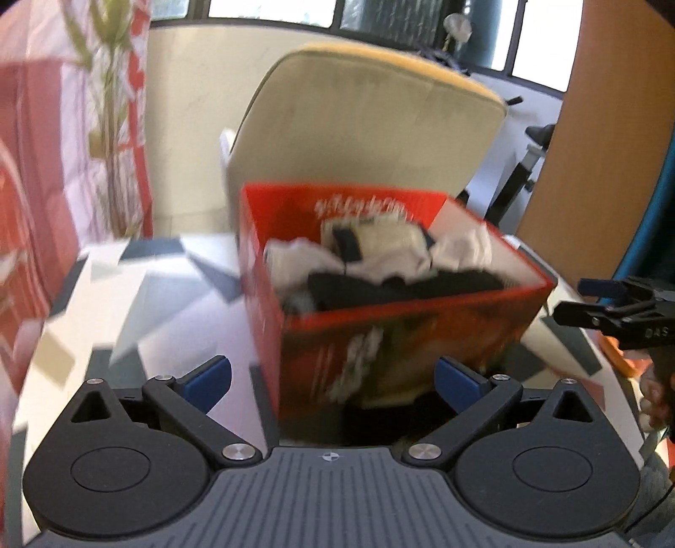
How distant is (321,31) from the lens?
1296mm

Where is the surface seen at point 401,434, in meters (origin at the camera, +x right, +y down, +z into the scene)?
(0.065, 0.141, 0.267)

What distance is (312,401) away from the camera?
254 mm

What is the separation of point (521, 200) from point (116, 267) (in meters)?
1.362

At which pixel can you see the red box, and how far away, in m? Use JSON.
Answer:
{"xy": [380, 337], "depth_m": 0.224}

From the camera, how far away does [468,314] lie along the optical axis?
0.248 meters

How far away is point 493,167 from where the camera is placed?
128.0 cm

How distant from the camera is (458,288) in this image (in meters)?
0.306

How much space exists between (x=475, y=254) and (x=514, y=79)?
1.583m

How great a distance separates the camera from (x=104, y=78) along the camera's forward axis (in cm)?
36.0

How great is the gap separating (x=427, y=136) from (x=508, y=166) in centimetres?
108.9

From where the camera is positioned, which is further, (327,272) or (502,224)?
(502,224)

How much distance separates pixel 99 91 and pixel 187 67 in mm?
1046

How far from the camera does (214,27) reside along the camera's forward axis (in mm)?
1041

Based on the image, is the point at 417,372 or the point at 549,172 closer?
the point at 417,372

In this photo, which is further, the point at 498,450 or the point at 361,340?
the point at 361,340

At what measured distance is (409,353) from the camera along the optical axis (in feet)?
0.833

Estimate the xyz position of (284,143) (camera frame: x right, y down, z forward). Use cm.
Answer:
(-6.8, -20.1, 41.4)
